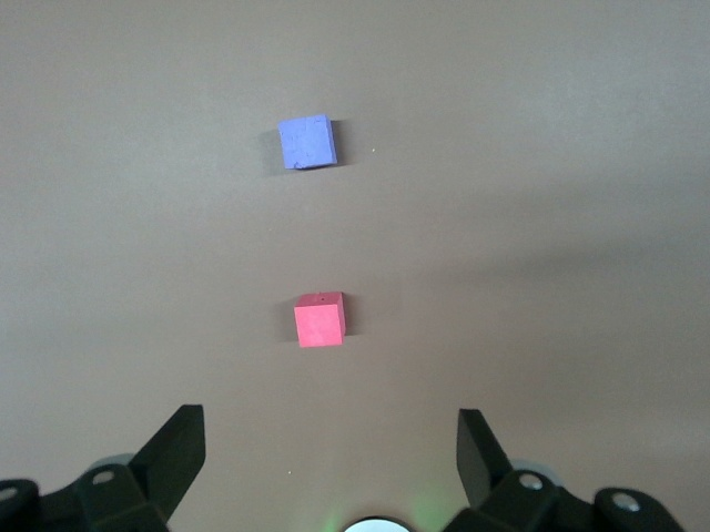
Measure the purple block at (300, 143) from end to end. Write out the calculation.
True size ≈ 6.4 cm
Endpoints: (282, 146), (333, 138)
Size in the image = √((333 − 282)² + (146 − 138)²) = 52 px
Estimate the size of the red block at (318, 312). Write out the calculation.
True size ≈ 7.6 cm
Endpoints: (317, 293), (321, 345)
Size in the image = √((321 − 317)² + (345 − 293)²) = 52 px
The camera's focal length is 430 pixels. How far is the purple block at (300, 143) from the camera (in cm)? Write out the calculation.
Depth = focal length × true size / size in the image = 430 × 6.4 / 52 = 52.9 cm
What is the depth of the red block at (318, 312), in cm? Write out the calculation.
Depth = focal length × true size / size in the image = 430 × 7.6 / 52 = 62.8 cm
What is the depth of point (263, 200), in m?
0.611
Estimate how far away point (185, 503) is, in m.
0.733
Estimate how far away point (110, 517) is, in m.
0.088
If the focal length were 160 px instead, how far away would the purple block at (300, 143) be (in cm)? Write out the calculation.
Depth = focal length × true size / size in the image = 160 × 6.4 / 52 = 19.7 cm
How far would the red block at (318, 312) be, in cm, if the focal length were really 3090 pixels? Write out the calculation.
Depth = focal length × true size / size in the image = 3090 × 7.6 / 52 = 451.6 cm
